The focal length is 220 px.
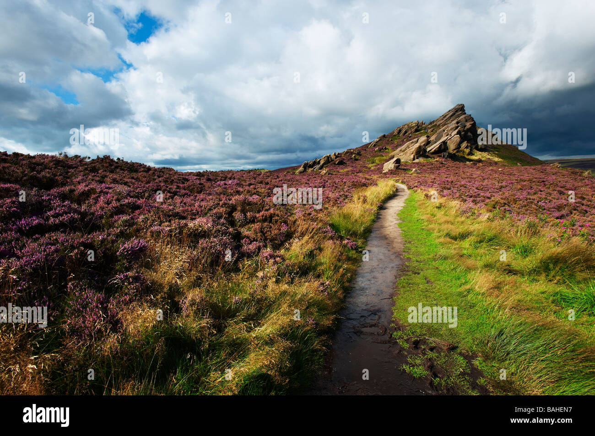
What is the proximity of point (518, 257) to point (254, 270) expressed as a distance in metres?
8.52

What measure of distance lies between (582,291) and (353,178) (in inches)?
1260

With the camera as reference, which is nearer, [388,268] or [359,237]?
[388,268]

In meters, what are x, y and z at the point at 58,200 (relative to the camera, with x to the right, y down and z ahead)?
(-7.49, -0.54, 6.88)

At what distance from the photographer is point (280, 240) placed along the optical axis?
8.27 m

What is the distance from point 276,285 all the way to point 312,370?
1968 mm

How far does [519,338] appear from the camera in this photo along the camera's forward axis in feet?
12.8

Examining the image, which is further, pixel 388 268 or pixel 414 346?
pixel 388 268

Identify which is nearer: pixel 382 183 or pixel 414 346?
pixel 414 346

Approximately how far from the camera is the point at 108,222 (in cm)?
647

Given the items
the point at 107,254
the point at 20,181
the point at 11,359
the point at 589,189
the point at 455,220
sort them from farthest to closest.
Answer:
1. the point at 589,189
2. the point at 455,220
3. the point at 20,181
4. the point at 107,254
5. the point at 11,359

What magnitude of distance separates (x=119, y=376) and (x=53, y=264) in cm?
274

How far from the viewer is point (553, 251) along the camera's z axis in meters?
6.30

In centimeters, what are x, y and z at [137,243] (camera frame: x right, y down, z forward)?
(-386, 61, 530)

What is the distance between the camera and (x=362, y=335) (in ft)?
15.2

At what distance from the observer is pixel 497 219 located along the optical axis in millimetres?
11258

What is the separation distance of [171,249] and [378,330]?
531 cm

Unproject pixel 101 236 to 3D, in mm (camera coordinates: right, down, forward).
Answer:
(-4616, 426, 5160)

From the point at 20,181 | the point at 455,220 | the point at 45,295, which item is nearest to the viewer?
the point at 45,295

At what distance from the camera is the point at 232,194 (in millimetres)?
13195

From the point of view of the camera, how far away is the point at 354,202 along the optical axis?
55.5ft

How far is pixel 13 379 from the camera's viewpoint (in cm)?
232

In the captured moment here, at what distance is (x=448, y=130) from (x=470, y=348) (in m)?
86.7
